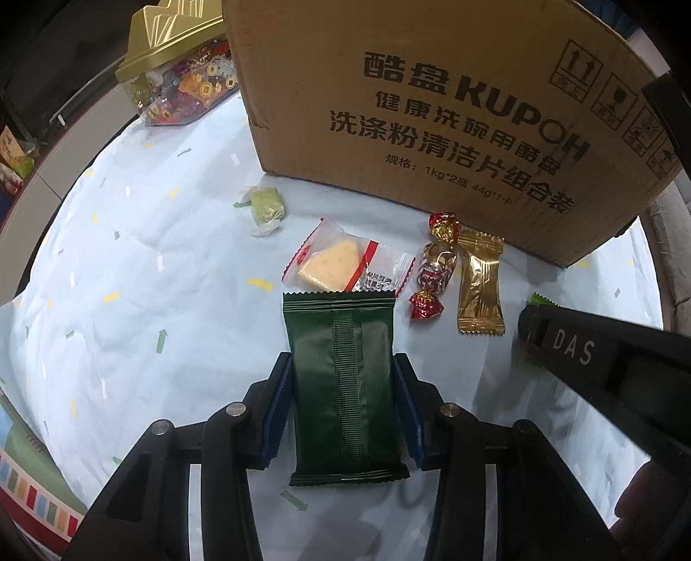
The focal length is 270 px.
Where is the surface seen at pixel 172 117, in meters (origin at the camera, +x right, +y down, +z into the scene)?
(-0.182, -0.189, 0.194)

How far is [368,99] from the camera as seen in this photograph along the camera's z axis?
9.3 cm

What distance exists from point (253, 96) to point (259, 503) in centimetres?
20.6

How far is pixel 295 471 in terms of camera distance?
0.10m

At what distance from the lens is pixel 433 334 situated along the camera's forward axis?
12.8 cm

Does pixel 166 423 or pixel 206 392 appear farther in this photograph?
pixel 206 392

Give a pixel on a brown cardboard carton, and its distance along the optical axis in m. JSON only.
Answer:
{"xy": [431, 108], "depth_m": 0.087}

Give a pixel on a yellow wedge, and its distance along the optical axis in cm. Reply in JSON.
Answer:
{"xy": [341, 266], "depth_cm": 13.2}

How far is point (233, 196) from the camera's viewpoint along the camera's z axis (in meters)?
0.16

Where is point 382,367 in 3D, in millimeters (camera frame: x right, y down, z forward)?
(17, 31, 109)

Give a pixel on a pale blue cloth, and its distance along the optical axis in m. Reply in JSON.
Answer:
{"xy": [143, 311], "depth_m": 0.131}

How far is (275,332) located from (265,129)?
112mm

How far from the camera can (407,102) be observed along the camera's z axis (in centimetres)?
8.8

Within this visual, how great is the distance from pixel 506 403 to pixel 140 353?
0.688ft

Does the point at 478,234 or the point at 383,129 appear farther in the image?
the point at 478,234

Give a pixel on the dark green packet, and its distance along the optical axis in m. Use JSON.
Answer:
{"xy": [341, 380], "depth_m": 0.108}

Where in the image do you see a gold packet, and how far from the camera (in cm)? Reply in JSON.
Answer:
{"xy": [479, 285], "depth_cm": 12.8}

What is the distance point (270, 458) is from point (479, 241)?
0.14m

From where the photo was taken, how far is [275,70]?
87 millimetres

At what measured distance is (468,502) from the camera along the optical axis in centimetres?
4.1

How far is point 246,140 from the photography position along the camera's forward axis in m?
0.18

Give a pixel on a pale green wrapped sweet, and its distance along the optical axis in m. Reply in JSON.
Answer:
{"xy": [266, 207], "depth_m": 0.149}

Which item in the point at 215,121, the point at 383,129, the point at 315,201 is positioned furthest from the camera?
the point at 215,121
